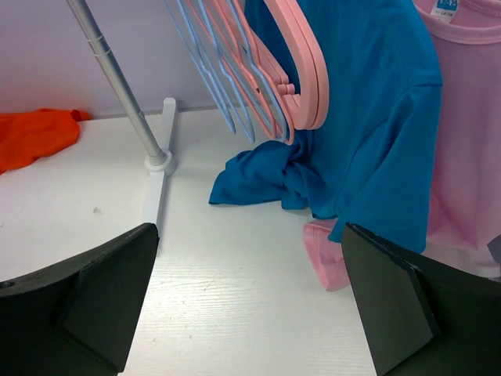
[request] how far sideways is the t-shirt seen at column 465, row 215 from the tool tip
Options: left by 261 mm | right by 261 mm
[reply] right by 261 mm
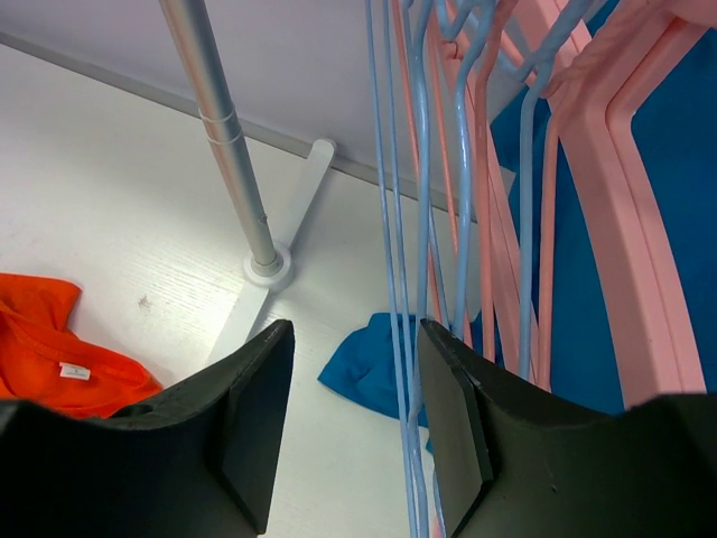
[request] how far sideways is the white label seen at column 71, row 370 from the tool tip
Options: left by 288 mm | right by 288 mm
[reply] left by 288 mm
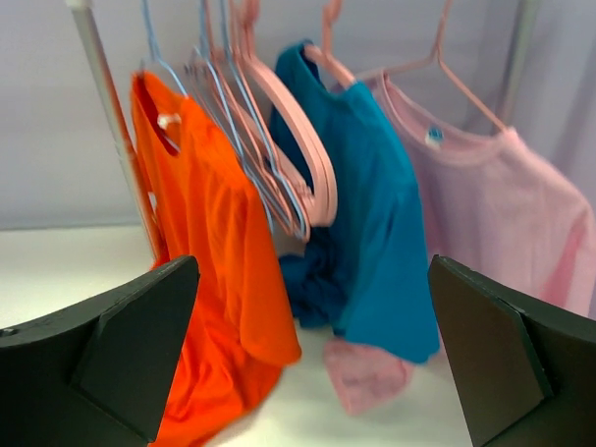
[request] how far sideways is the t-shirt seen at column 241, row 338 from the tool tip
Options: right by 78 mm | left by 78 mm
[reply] left by 78 mm
